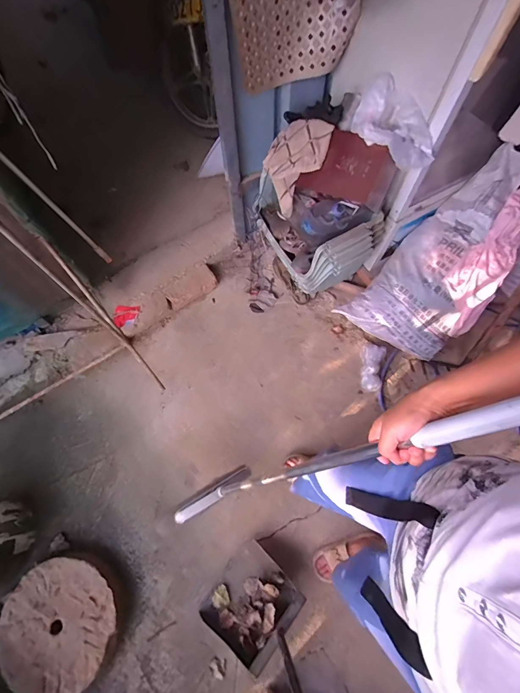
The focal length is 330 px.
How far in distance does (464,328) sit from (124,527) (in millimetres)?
1418

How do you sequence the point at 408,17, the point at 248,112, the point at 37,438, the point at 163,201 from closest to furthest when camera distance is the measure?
the point at 408,17, the point at 248,112, the point at 37,438, the point at 163,201

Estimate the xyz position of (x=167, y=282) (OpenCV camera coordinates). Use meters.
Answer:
(-0.418, -0.289, 1.516)

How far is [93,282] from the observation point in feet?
4.980

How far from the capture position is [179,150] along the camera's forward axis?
5.875 ft

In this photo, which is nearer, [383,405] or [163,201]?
[383,405]

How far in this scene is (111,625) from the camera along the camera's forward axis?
997mm

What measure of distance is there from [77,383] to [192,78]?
158.8 centimetres

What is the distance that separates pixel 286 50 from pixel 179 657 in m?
1.910

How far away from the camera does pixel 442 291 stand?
1.190m

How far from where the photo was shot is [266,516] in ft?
3.881

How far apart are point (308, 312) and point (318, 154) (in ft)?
2.192

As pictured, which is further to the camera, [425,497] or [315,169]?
[315,169]

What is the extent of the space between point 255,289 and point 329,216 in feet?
1.857

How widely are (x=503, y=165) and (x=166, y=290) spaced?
4.261 feet

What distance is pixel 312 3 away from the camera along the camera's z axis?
0.942m

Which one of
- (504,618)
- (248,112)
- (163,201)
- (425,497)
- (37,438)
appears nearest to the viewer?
(504,618)

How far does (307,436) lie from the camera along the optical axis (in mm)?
1311

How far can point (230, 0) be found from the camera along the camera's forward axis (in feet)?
2.795

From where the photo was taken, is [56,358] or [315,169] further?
[56,358]

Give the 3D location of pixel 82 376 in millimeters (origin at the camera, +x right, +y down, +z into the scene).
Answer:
(-735, 126, 1387)

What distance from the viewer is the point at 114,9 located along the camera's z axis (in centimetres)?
158.1

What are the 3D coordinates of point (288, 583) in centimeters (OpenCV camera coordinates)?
(8.8, 73.3, 103.4)
